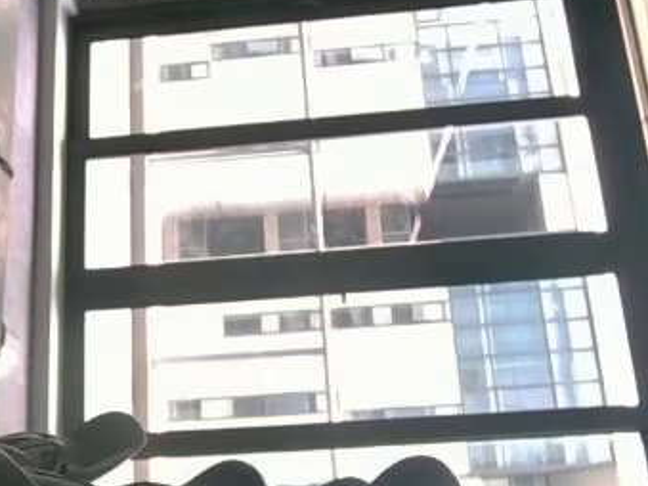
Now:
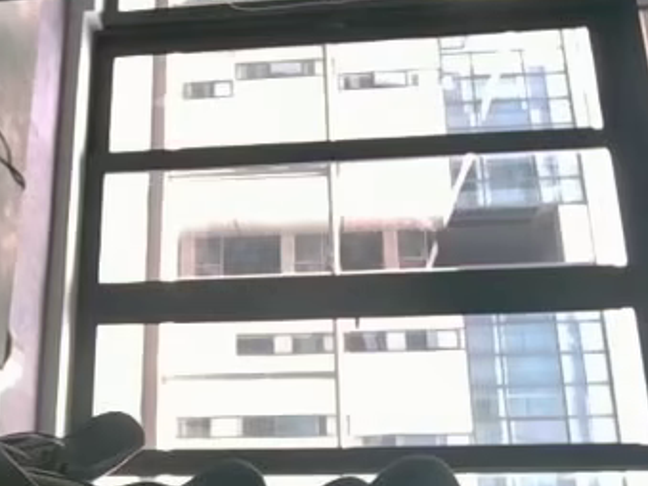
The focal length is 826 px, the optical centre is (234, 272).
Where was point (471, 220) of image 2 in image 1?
[452, 193]
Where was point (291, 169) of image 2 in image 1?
[271, 148]
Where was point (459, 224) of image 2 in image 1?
[441, 197]
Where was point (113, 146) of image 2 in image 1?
[93, 132]
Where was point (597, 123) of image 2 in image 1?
[573, 91]
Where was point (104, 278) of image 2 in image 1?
[90, 264]
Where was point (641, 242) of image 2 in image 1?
[620, 207]
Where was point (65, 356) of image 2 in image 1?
[55, 343]
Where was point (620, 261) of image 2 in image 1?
[600, 227]
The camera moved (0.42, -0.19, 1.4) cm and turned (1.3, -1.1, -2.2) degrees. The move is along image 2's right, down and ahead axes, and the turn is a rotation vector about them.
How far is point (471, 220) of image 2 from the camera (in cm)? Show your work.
Match in image 1: (452, 193)
Lens distortion: small
Corrected for the turn = (452, 193) rotated by (-1.3, 1.1, 2.2) degrees = (471, 220)
Shift in x = 471 - 471 = 0 px, too small to triangulate
Depth ≈ 294.9 cm
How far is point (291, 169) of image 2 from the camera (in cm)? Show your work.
Match in image 1: (271, 148)
Lens distortion: small
Corrected for the turn = (271, 148) rotated by (-1.3, 1.1, 2.2) degrees = (291, 169)
Shift in x = 291 - 291 = 0 px, too small to triangulate
Depth ≈ 312.7 cm
